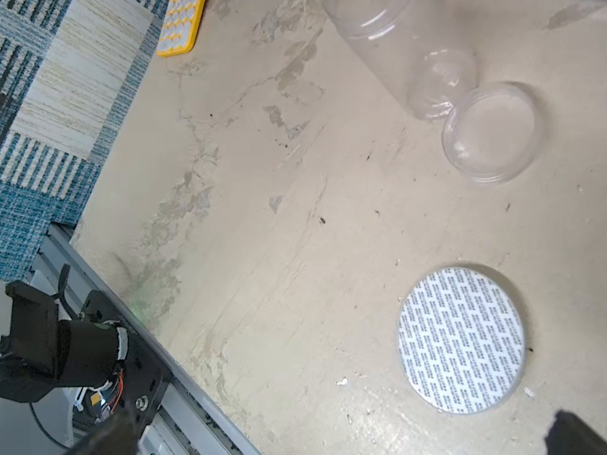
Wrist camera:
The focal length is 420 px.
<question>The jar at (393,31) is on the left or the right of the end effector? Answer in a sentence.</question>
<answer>Horizontally, the jar at (393,31) is offset from the gripper to the right.</answer>
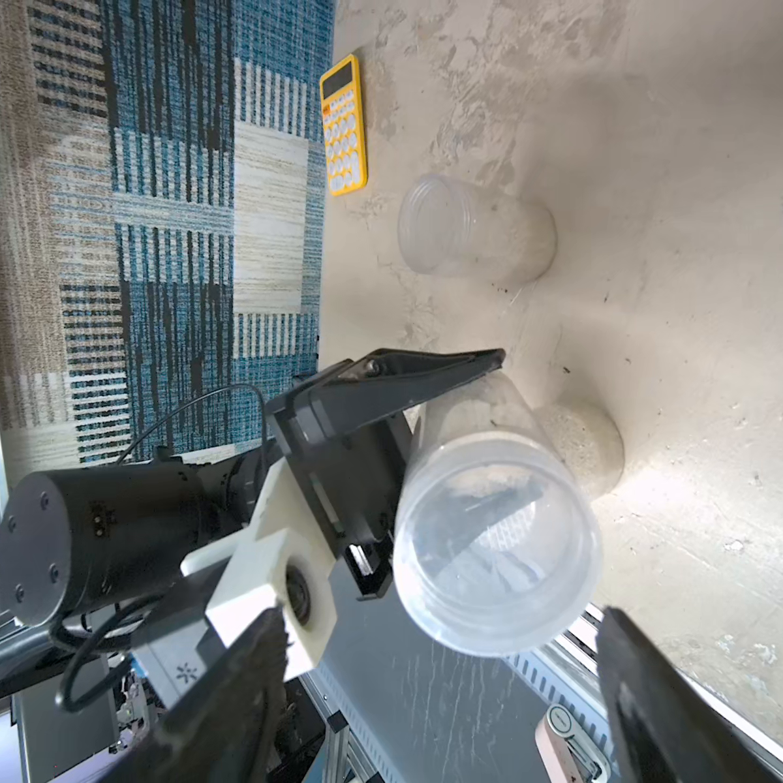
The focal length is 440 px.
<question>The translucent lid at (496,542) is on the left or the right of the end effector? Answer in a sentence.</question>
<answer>Horizontally, the translucent lid at (496,542) is offset from the gripper to the right.</answer>
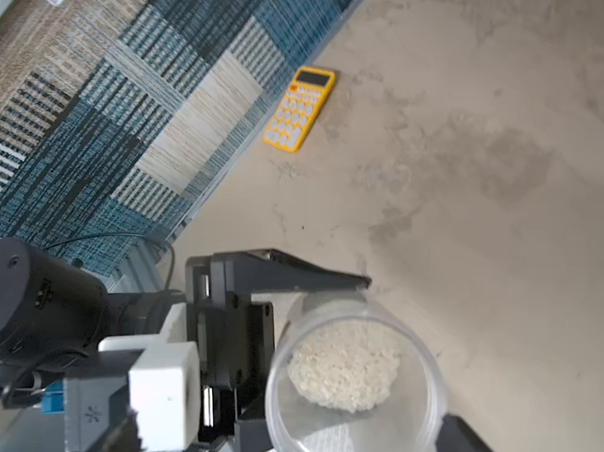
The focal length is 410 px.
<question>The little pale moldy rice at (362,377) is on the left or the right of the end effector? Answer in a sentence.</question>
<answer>Horizontally, the little pale moldy rice at (362,377) is offset from the gripper to the right.</answer>
